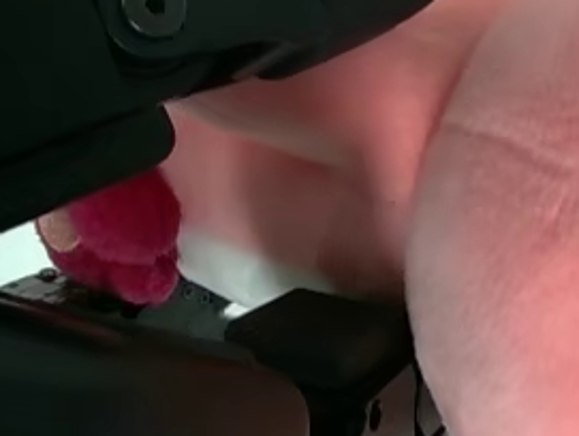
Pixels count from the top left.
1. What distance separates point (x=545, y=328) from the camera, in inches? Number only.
3.6
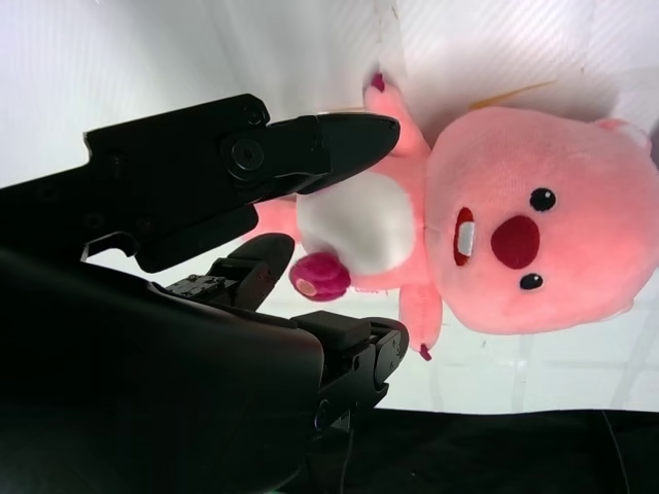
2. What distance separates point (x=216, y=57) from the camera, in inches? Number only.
9.0
